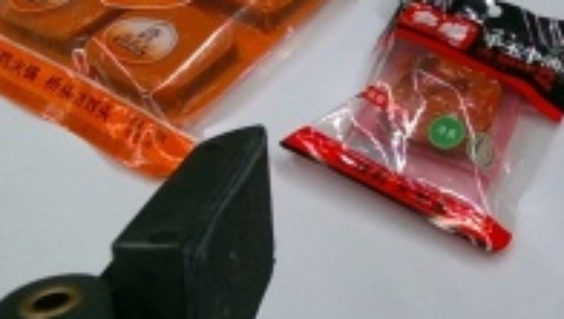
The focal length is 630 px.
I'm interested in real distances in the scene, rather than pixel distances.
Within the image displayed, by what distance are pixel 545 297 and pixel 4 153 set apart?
250 millimetres

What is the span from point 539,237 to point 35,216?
217 mm

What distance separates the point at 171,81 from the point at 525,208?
178mm

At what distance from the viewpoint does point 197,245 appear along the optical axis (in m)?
0.071

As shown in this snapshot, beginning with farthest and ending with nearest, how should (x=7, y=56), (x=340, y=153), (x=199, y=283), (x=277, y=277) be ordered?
(x=7, y=56) → (x=340, y=153) → (x=277, y=277) → (x=199, y=283)

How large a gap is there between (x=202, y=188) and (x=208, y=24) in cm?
27.3

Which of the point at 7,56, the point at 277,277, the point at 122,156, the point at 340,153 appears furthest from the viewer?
the point at 7,56

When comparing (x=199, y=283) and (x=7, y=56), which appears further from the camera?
(x=7, y=56)

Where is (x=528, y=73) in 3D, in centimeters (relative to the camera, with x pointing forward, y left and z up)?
(31.3, -13.0, 4.5)

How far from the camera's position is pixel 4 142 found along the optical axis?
320mm

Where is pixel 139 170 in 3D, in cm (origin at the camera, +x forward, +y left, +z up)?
(30.1, 6.2, -0.5)

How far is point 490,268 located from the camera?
0.835 ft

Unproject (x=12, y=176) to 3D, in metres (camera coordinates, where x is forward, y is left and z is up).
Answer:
(0.306, 0.117, -0.007)

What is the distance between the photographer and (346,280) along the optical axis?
10.15 inches

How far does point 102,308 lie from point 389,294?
7.81 inches

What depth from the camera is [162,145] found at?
30.4cm

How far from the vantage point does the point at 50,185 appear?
0.989 ft

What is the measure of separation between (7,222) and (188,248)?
9.63 inches

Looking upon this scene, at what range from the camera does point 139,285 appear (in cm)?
7.1

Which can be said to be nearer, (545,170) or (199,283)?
(199,283)

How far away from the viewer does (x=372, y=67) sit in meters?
0.333

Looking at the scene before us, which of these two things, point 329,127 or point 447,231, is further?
point 329,127

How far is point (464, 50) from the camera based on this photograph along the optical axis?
1.053 feet
